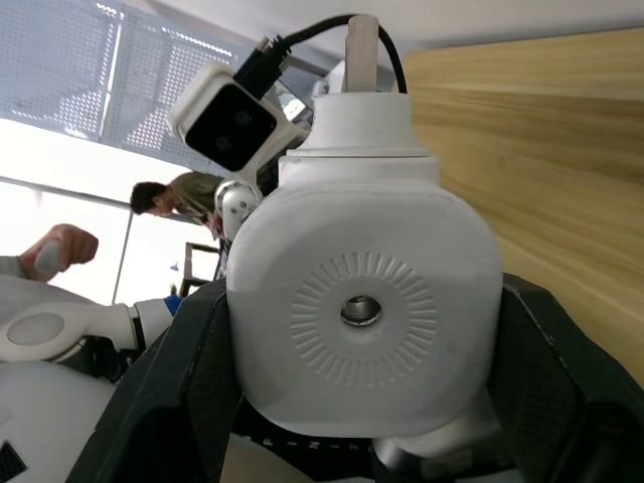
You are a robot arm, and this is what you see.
Operator: Quick one: depth of point (557,118)? Tell me briefly.
Robot: 12.8 in.
Operator: Point (362,146) or point (516,233): which one is nearer the camera? Tell me briefly.
Robot: Pretty sure it's point (362,146).
Operator: How big is the depth gap between point (124,312) and point (481,339)? Tell me briefly.
Robot: About 11.4 in further away.
